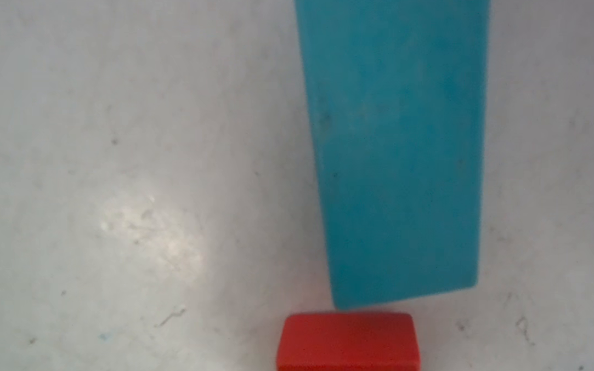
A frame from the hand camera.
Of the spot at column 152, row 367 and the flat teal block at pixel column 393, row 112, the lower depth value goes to the flat teal block at pixel column 393, row 112.
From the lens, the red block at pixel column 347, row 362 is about 7.8 cm away.
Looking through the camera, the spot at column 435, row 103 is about 6.4 cm away.
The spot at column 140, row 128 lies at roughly 7.9 cm from the camera.
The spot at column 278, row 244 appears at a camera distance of 9.3 cm.
